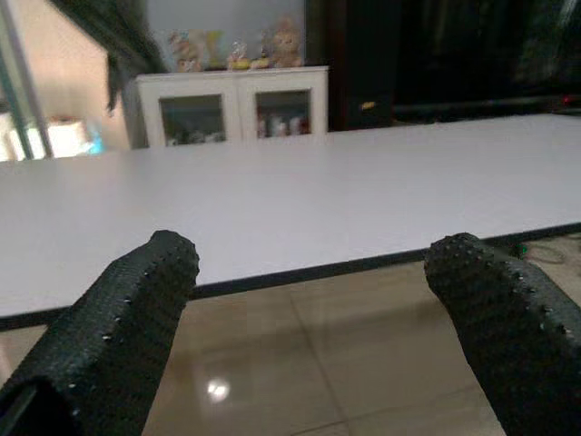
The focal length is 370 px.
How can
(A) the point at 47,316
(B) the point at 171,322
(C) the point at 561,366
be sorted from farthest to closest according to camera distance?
1. (A) the point at 47,316
2. (B) the point at 171,322
3. (C) the point at 561,366

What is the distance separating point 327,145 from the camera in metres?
0.941

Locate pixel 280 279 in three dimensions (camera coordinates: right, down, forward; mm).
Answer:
(-9, 74, 421)

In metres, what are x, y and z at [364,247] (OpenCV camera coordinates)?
(0.095, 0.041, 0.458)

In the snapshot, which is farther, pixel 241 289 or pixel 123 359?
pixel 241 289

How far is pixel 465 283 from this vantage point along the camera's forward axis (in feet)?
0.295

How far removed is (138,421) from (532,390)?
73 mm

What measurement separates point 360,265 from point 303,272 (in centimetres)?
7.2

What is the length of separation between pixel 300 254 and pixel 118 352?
0.388m

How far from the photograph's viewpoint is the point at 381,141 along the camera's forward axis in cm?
95.9

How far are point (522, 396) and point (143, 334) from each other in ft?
0.241

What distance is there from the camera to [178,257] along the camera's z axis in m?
0.092

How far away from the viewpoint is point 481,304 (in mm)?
83

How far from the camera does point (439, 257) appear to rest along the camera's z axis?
10.3cm

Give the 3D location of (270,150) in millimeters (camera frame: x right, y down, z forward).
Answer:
(-45, -164, 933)

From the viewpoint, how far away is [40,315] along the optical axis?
374 millimetres

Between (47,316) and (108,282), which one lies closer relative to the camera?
(108,282)

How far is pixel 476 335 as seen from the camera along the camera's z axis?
0.275 ft

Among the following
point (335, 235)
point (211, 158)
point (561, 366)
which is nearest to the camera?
point (561, 366)

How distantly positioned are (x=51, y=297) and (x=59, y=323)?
39.9 centimetres

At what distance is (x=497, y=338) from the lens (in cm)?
7.6

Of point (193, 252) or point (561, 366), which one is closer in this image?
point (561, 366)

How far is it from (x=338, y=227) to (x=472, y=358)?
421mm
